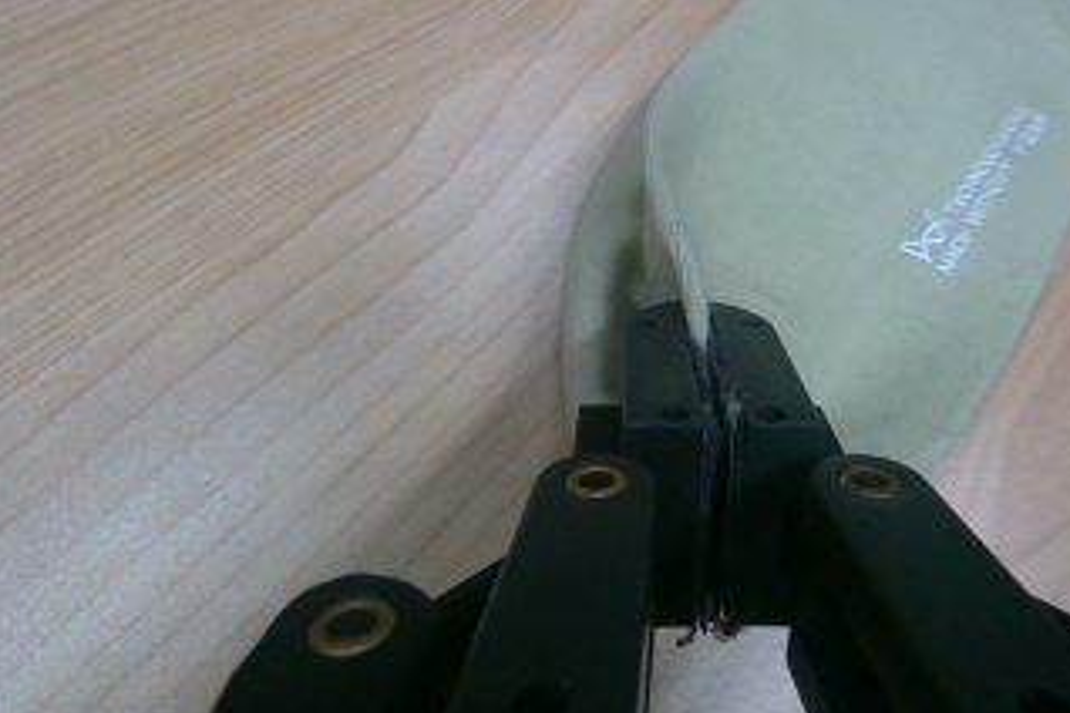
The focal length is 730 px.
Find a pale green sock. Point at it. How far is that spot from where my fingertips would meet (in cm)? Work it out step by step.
Where the fingertips would meet: pixel (685, 392), depth: about 11.4 cm
Pale green sock: pixel (842, 183), depth: about 13.5 cm
Ahead = object depth - fingertip depth = 13.5 - 11.4 = 2.1 cm
Right of the fingertips: about 3.1 cm
Down from the fingertips: about -3.7 cm
Straight-line distance = sqrt(ahead^2 + right^2 + down^2) = sqrt(2.1^2 + 3.1^2 + (-3.7)^2) = 5.3 cm
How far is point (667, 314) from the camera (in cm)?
10.5
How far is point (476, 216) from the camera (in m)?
0.132
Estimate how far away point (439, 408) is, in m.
0.118
